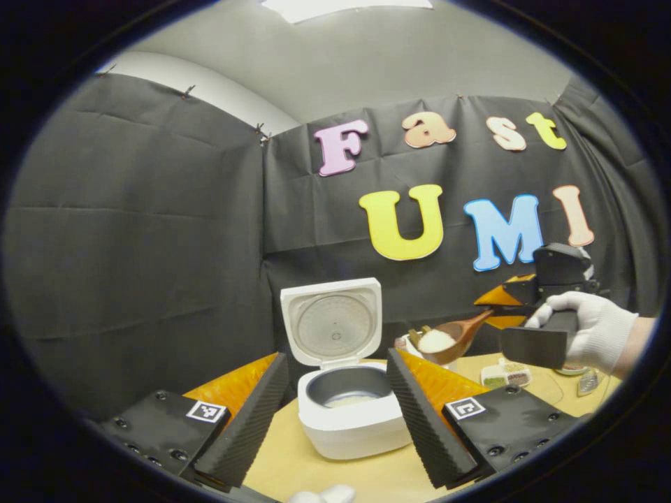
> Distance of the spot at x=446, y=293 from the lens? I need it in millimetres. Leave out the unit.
837
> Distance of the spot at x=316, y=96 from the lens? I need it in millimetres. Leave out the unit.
2058
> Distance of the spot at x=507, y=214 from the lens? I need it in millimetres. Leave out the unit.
733
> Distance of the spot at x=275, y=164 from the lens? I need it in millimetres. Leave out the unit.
1192
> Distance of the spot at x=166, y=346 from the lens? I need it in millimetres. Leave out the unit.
568
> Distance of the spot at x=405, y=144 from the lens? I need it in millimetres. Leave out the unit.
923
